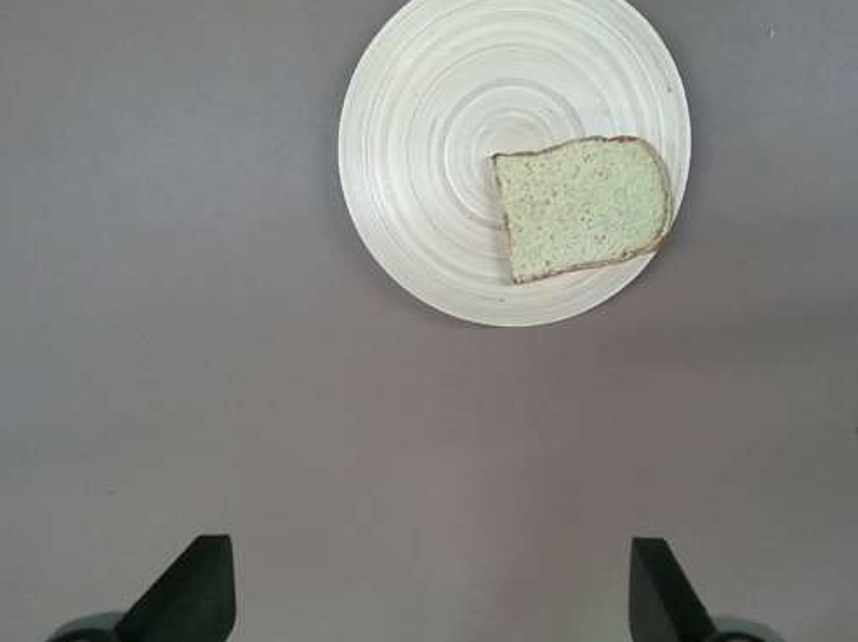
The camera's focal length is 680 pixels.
1. The bread located at (582, 210) — how wide is it in reality (mm)? A rough figure will do. Reply in plain English.
The estimated width of the bread located at (582, 210) is 145 mm.
2. Range to the plate located at (435, 125) (mm)? A rough figure will do. Reply in plain English.
The estimated depth of the plate located at (435, 125) from the camera is 598 mm.
3. camera to the bread located at (582, 210) distance pls
Use mm. A rough figure will do. Reply in plain English.
The bread located at (582, 210) lies at roughly 579 mm from the camera.
